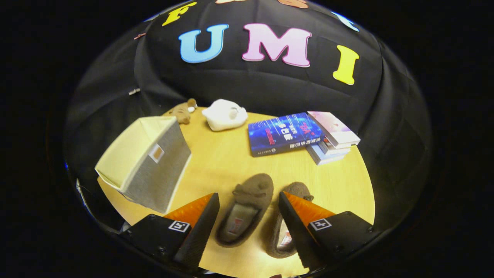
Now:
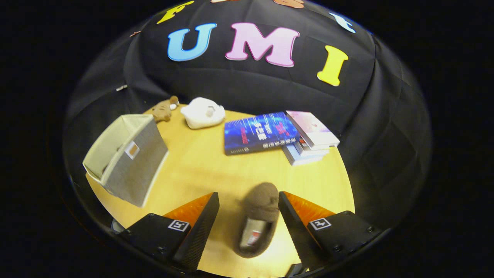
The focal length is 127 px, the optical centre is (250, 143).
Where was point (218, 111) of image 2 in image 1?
[241, 112]
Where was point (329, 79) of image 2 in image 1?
[344, 78]
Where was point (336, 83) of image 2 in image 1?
[351, 82]
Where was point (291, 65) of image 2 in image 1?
[307, 65]
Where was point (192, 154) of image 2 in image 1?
[217, 156]
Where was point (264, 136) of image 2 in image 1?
[290, 137]
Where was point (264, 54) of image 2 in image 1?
[280, 55]
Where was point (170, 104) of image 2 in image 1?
[188, 107]
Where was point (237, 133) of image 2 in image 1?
[263, 134]
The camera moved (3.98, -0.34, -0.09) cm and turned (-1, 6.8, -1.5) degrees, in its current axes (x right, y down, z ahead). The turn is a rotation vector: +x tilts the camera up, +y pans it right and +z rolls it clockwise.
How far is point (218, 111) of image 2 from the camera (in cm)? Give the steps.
In image 1: (241, 112)
Lens distortion: too large to triangulate
Depth by eye: about 51.0 cm
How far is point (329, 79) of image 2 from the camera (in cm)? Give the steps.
In image 1: (344, 78)
Lens distortion: too large to triangulate
Depth by eye: about 53.3 cm
